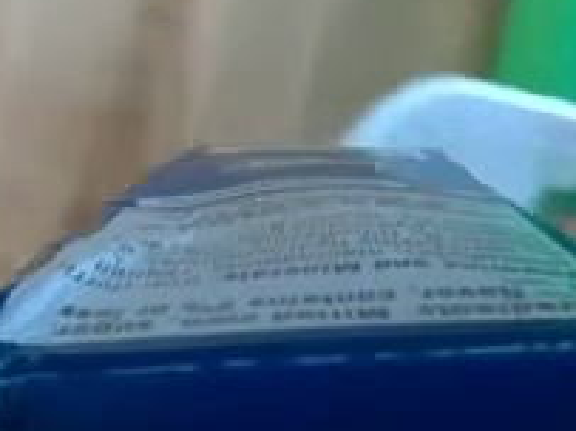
State how much farther from the camera the point at (390, 41) is than the point at (262, 267).
about 214 millimeters
Is the point at (24, 43) at a shallower depth than the point at (324, 287)?
nope
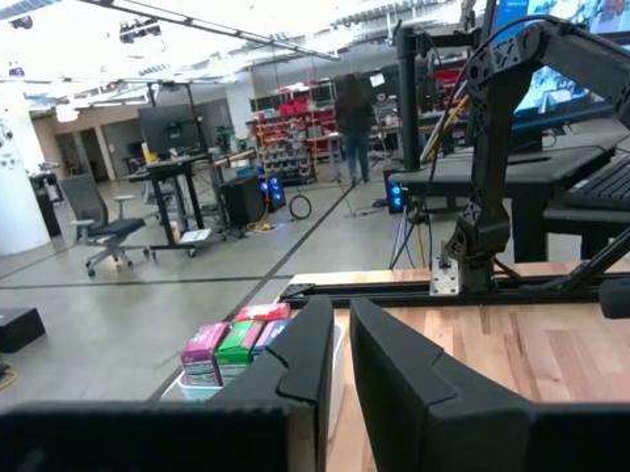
Is the point at (51, 387) at a shallower depth than the point at (183, 185)?
yep
